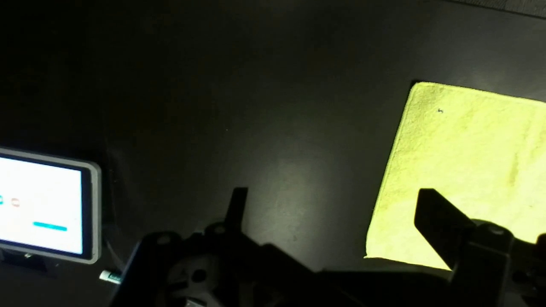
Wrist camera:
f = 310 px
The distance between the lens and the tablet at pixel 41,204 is 0.54 m.
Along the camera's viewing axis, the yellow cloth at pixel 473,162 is 0.45 m out.
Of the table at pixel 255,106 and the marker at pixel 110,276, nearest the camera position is the table.
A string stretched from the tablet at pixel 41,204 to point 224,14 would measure 0.45 m.
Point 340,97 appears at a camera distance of 0.44 m.
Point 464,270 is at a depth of 0.09 m.
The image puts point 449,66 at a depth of 0.40 m.
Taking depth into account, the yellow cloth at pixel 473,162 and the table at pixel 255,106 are 0.33 m apart.
